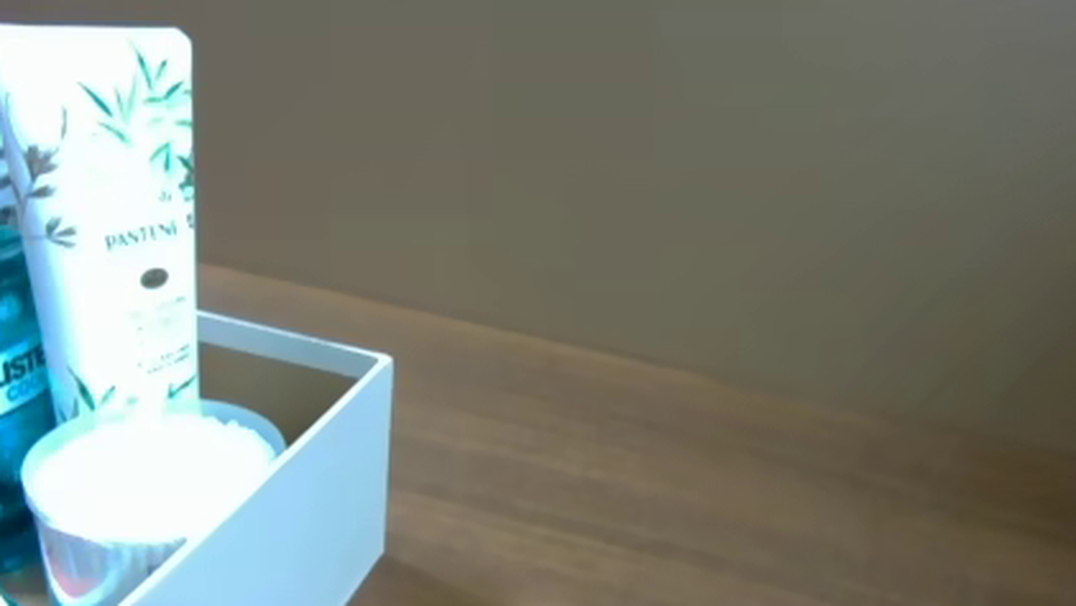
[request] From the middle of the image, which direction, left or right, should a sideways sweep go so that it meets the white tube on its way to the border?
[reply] left
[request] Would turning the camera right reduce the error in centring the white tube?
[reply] no
